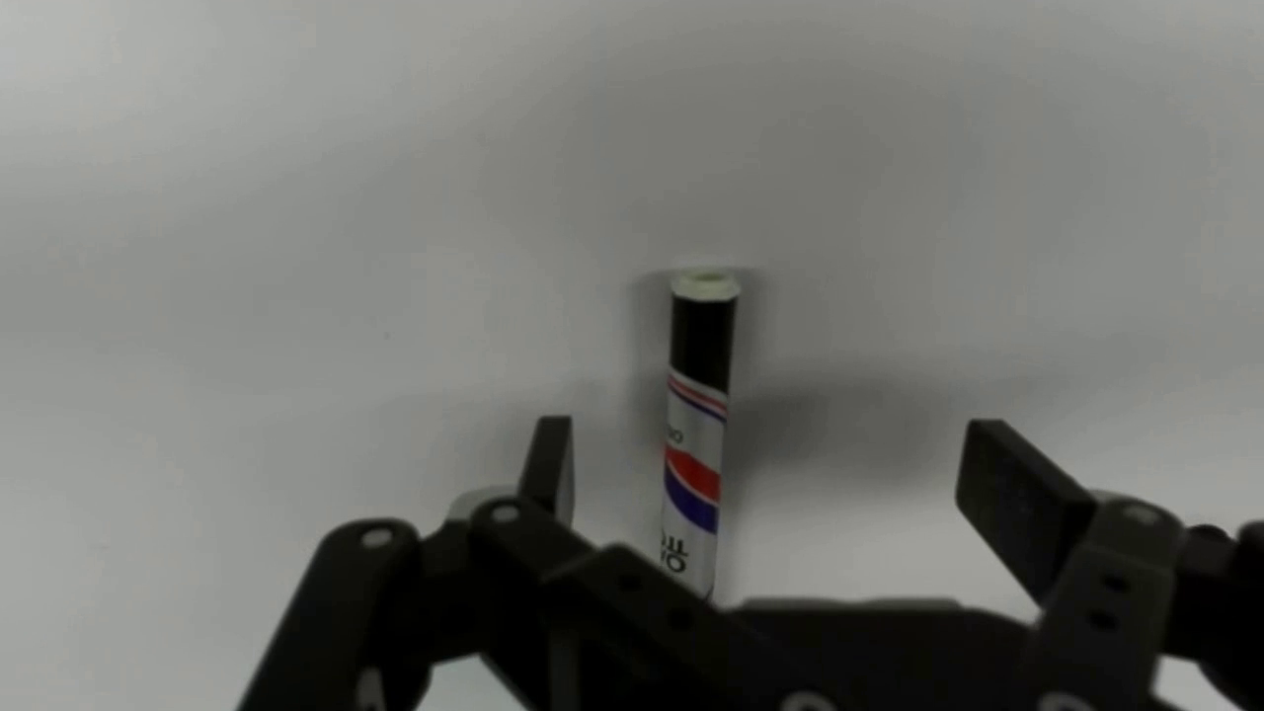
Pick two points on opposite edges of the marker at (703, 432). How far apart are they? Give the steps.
True size ≈ 1.5 cm
Edge pixels: (666, 431), (724, 434)
Size in the image = √((724 - 666)² + (434 - 431)²) = 58 px
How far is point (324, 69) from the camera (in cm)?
16.1
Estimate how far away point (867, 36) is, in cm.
16.1
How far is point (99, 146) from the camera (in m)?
0.165
